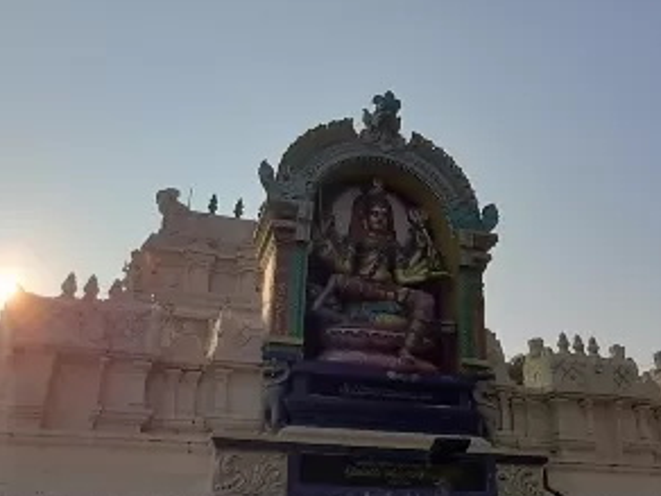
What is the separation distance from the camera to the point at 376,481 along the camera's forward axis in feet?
26.8

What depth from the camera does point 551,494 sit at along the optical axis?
881cm

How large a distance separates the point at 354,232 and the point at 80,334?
12.7ft

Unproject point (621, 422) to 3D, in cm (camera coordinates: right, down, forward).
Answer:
(429, 256, 1023)

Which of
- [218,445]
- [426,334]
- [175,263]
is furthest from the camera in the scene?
[175,263]

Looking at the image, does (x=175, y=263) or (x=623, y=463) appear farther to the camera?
(x=175, y=263)

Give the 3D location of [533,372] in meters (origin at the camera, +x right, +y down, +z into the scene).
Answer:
(3.01, 1.84, 10.39)

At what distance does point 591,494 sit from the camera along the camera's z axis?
933 centimetres

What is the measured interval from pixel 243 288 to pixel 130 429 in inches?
549

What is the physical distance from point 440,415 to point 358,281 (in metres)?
2.08

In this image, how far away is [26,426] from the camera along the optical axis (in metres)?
7.93

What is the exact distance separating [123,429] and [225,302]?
13.5 m

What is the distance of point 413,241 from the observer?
10.5 meters

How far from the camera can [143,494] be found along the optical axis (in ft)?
25.3

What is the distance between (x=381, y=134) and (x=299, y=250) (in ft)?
7.54

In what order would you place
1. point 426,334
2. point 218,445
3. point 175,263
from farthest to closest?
point 175,263 → point 426,334 → point 218,445

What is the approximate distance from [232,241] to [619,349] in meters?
15.1

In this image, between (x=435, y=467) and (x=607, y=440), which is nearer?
(x=435, y=467)

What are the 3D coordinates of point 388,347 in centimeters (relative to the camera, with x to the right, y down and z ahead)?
(78, 131, 939)

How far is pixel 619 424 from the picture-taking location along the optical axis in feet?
33.5

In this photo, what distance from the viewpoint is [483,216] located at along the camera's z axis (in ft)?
34.6

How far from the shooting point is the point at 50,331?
8.46 metres

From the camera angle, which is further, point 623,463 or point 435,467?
point 623,463
